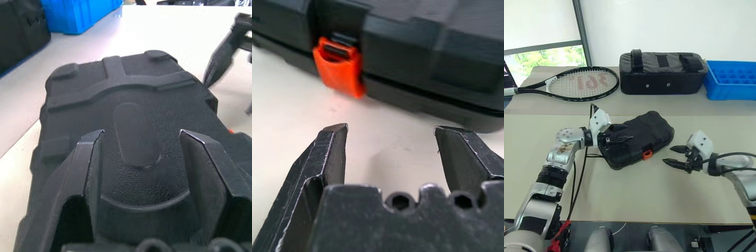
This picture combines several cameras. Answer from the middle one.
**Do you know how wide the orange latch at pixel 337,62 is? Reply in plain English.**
3.1 cm

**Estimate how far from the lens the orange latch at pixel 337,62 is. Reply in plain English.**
I'd estimate 12.1 cm.

